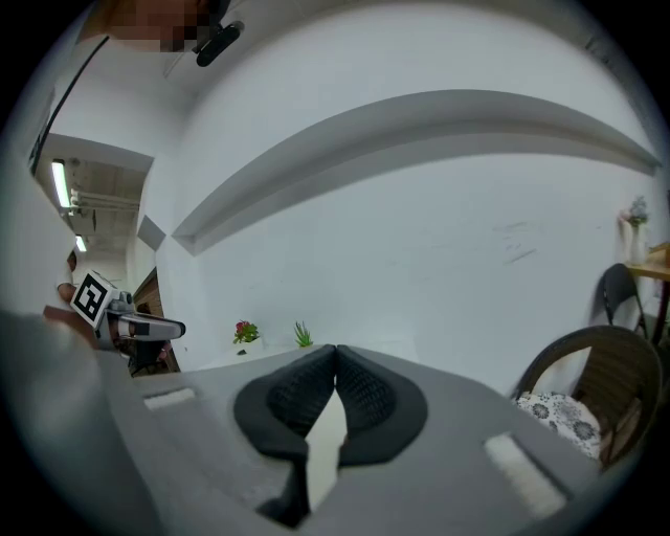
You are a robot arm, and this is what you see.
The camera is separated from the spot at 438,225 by 44.2 cm.
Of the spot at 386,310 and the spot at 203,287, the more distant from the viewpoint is the spot at 203,287.
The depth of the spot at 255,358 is 56.0 cm.
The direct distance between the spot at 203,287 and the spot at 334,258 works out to 92.9 cm.
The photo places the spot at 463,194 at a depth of 40.6 cm.
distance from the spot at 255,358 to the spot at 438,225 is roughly 83.9 cm
